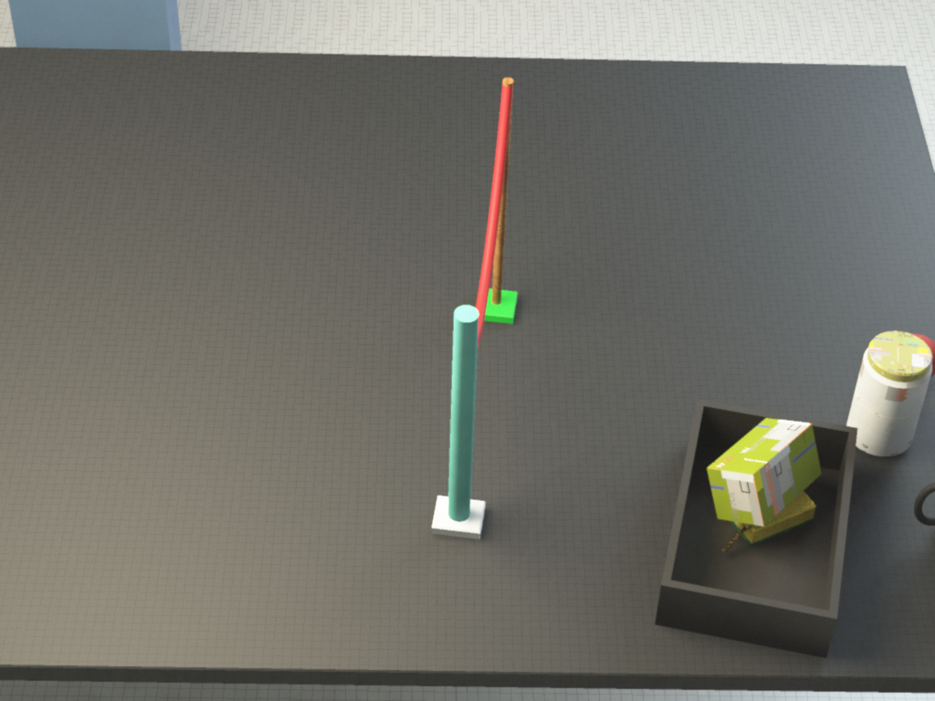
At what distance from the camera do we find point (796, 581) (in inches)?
89.64

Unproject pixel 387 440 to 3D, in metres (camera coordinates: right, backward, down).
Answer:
(-0.101, -2.422, 0.114)

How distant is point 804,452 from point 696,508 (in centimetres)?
15.3

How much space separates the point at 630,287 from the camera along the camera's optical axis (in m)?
2.633

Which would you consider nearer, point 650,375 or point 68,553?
point 68,553

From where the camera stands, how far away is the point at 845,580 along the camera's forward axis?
2.284 meters

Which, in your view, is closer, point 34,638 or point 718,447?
point 34,638

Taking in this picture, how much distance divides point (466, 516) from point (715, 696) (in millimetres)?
897

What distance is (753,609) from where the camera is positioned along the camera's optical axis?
217.1 centimetres

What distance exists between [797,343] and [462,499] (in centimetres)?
56.2

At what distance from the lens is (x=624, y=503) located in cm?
236.0

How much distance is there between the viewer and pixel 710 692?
9.977 feet

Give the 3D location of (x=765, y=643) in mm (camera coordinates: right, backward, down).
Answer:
(344, -2208, 338)

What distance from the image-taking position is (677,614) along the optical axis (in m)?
2.208

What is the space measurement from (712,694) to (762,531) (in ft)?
2.653

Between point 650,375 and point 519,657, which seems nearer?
point 519,657

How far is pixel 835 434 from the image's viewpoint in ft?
7.742
